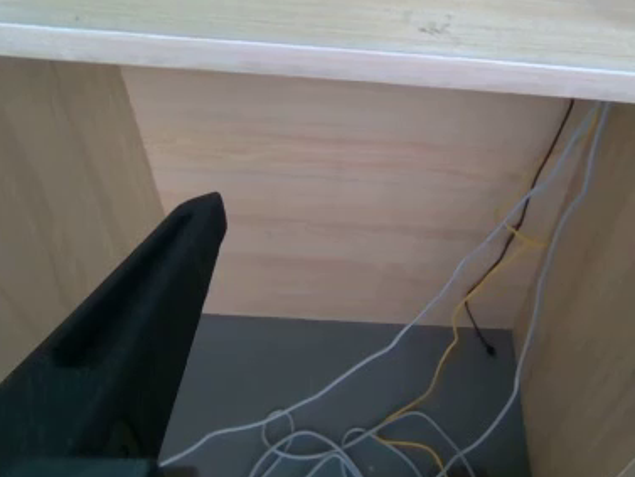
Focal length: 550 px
depth reading for the counter seen at (433,58) = 11 in.
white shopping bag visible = N.
